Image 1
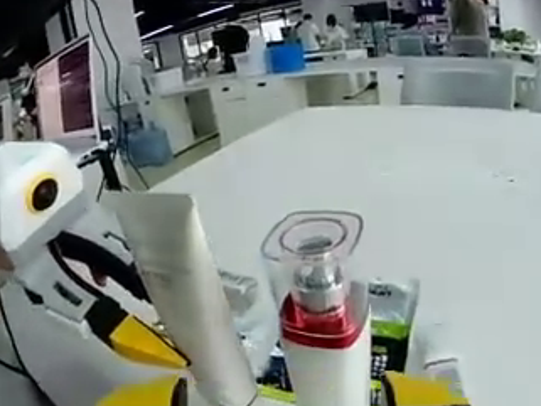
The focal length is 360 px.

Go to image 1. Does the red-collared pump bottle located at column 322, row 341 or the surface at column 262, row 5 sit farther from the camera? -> surface at column 262, row 5
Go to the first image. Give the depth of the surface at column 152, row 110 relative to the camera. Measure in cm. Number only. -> 371.4
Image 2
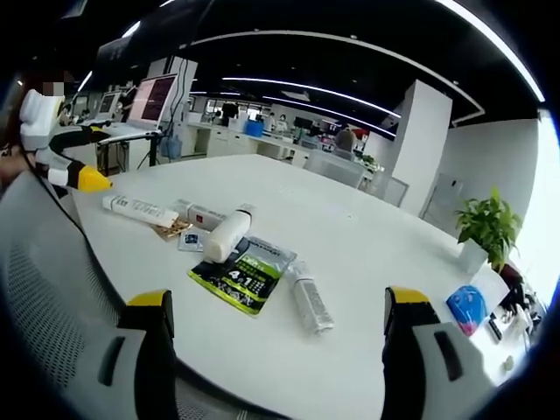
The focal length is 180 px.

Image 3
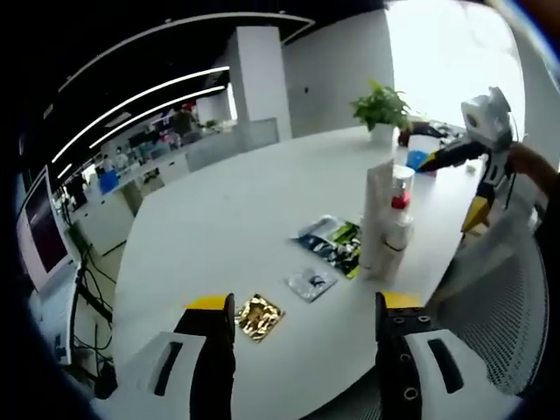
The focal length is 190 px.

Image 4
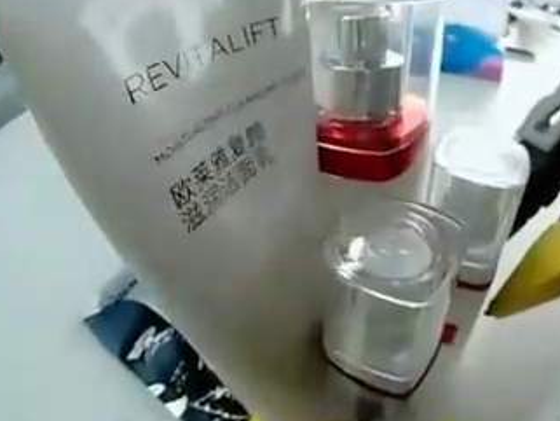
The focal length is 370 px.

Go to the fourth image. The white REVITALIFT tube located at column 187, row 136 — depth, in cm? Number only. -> 5.4
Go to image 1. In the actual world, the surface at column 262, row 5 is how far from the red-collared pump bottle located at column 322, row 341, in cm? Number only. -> 623.4
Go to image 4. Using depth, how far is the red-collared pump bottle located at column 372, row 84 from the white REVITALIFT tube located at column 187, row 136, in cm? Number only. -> 5.1
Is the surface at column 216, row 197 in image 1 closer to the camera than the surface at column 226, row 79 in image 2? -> yes
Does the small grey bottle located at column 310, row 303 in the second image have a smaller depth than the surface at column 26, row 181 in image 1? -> no
